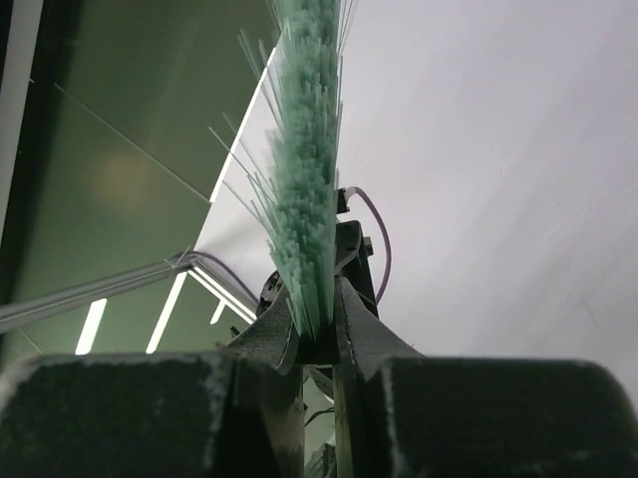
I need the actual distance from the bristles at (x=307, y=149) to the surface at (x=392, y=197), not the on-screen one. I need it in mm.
596 mm
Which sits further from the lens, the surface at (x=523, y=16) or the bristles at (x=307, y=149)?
the surface at (x=523, y=16)
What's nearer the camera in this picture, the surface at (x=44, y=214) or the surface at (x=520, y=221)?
the surface at (x=520, y=221)
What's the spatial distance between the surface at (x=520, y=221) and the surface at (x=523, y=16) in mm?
310 mm
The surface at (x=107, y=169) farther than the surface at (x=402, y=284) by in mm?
971 mm
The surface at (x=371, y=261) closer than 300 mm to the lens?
no
